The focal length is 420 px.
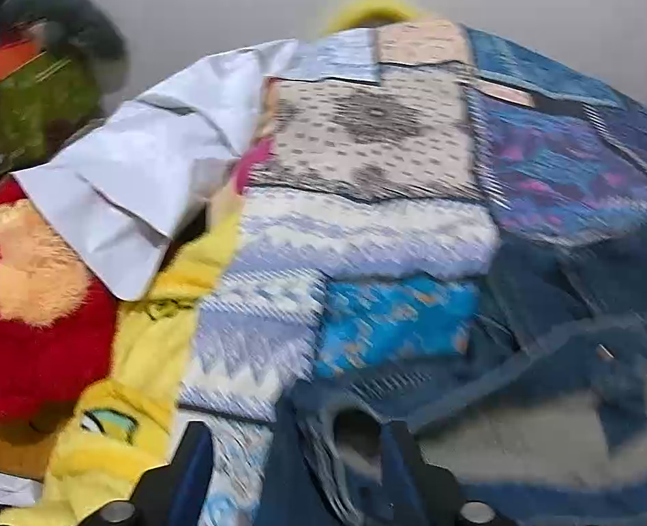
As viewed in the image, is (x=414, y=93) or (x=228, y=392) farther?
(x=414, y=93)

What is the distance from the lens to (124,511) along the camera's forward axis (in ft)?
0.214

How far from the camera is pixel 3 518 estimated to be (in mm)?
173

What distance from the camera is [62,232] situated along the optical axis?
0.336 meters

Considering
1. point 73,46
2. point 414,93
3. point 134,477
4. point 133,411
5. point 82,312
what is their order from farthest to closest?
point 73,46 → point 414,93 → point 82,312 → point 133,411 → point 134,477

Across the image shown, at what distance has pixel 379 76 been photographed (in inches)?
19.89

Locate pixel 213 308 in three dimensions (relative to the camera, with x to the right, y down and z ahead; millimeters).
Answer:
(-75, 30, 276)

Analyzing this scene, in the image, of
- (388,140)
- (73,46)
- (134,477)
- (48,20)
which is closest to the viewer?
(134,477)

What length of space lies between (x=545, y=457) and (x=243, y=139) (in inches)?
17.71

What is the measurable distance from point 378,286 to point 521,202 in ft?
0.585

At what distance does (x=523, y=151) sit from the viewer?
44.4 cm

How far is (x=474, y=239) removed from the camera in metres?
0.319

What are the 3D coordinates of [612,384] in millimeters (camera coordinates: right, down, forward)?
(186, 68, 212)

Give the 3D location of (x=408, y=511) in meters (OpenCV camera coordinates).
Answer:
(0.020, 0.054, 0.080)

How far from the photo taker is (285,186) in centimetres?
39.6

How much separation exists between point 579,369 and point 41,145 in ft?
4.487

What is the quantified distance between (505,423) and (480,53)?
51.7cm

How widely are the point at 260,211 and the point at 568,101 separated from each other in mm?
476

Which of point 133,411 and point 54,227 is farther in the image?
point 54,227

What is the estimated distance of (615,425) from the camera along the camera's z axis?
20.0cm

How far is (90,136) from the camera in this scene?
0.438 meters

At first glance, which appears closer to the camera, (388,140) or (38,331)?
(38,331)

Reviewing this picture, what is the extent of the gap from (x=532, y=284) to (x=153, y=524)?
0.835ft
